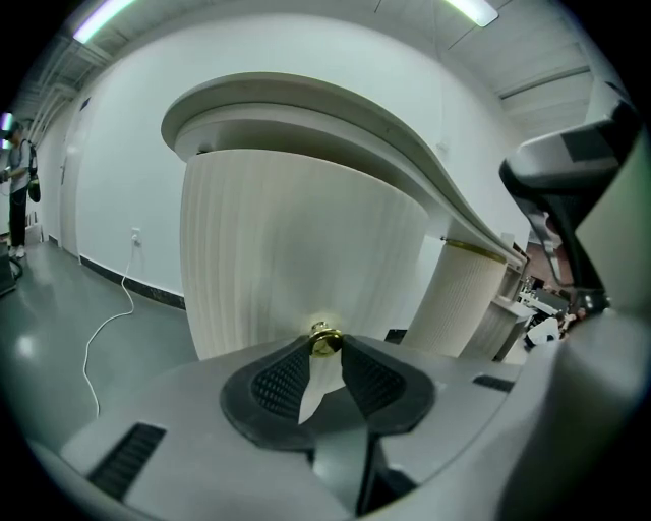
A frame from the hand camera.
Compared with point column 233, row 203, is point column 359, row 290 farther from the camera?
yes
Tell me the distance from the camera to point column 278, row 157. Tell me briefly.
Roughly 3.3 inches from the viewpoint.
Checking: how far is point column 359, row 290 from point column 377, row 211? Tell me briefly.
My estimate is 2.4 inches.
How far from the camera would you say point column 343, row 182 is? Tell me briefly.
Around 3.8 inches.
Tell me how far into the scene point column 429, row 156 sits, measured from the camera. Tell me briefly.
I'd say 4.3 inches.
Quick one: depth of point column 377, row 211? Tell me briefly.
4.1 inches from the camera.
please estimate depth for point column 267, row 226
Tell me briefly.
3.7 inches.
